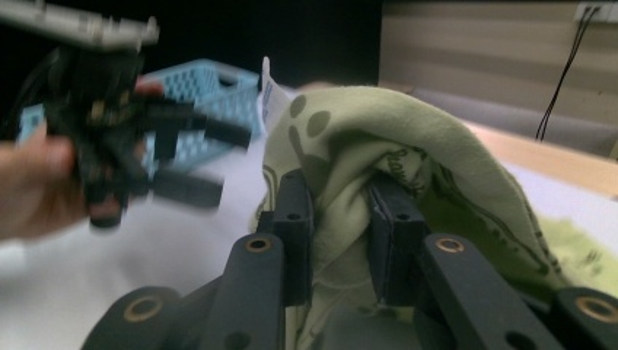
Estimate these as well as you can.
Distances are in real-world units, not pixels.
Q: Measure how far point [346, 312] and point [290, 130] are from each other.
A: 155 millimeters
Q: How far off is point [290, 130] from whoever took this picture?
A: 121 millimeters
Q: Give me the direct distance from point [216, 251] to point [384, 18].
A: 1568 millimeters
